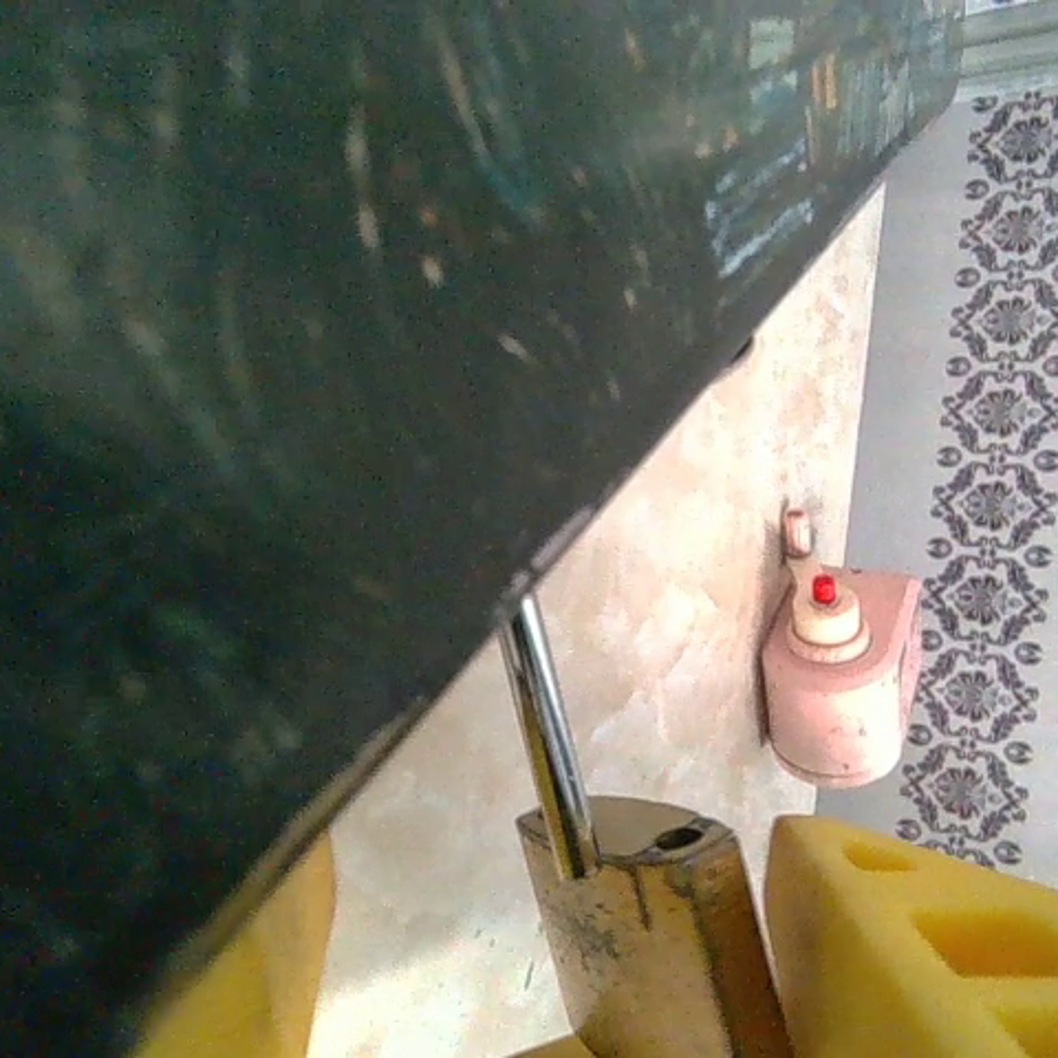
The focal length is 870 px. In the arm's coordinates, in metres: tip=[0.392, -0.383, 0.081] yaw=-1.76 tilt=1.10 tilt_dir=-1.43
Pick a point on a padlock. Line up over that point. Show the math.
Padlock: pixel (644, 937)
Going straight down, the gripper lands at: (550, 852)
Offset right in the picture: about -0.002 m
Offset up in the picture: about -0.005 m
Picture right, in the arm's axes = (cos(yaw), sin(yaw)) = (cos(-1.76), sin(-1.76)) = (-0.188, -0.982)
Picture up, in the arm's axes = (-sin(yaw), cos(yaw)) = (0.982, -0.188)
Move = offset right * picture right + offset up * picture up = -0.002 * (-0.188, -0.982) + (-0.005) * (0.982, -0.188) = (-0.005, 0.003) m
New position = tip + move = (0.392, -0.383) + (-0.005, 0.003) = (0.387, -0.380) m
Distance to move = sqrt((-0.005)^2 + 0.003^2) = 0.006 m
Lined up before moving (within 0.02 m)? 0.006 < 0.02, so yes
